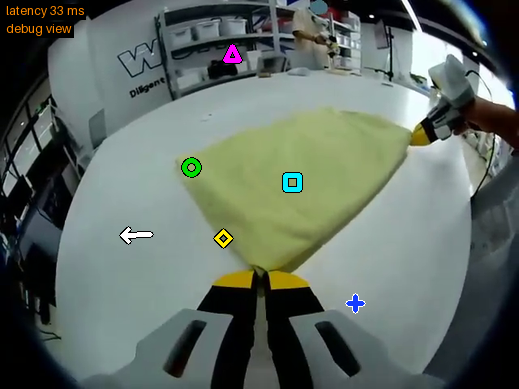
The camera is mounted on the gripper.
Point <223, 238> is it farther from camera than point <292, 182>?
no
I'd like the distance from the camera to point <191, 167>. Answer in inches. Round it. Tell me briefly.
Maybe 9 in.
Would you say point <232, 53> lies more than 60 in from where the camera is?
yes
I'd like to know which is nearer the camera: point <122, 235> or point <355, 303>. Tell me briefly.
Closer: point <355, 303>
